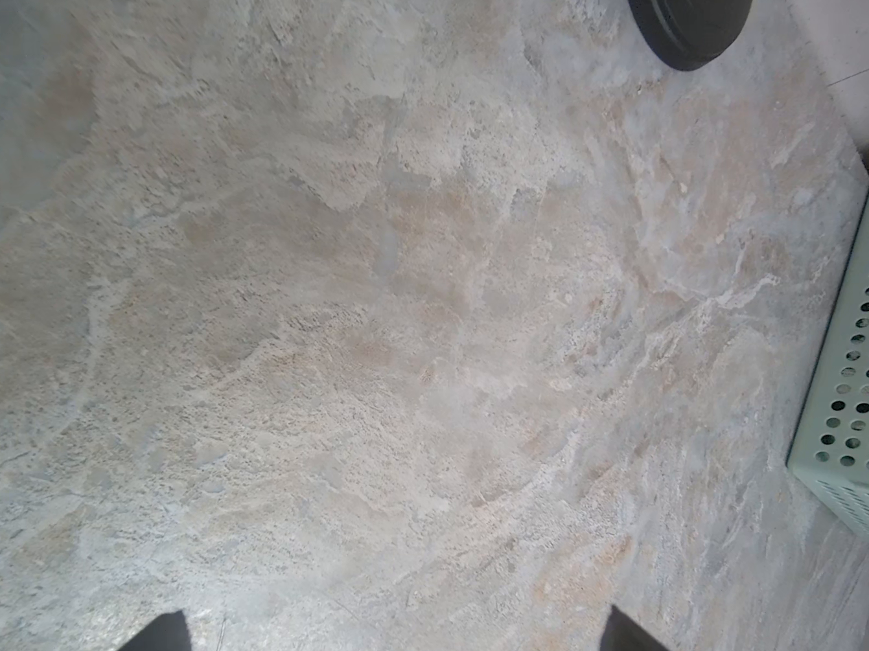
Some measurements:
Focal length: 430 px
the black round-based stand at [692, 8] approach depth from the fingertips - 23cm.
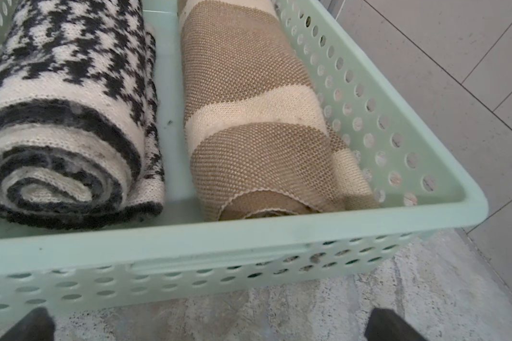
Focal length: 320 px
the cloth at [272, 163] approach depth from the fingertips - 8cm.
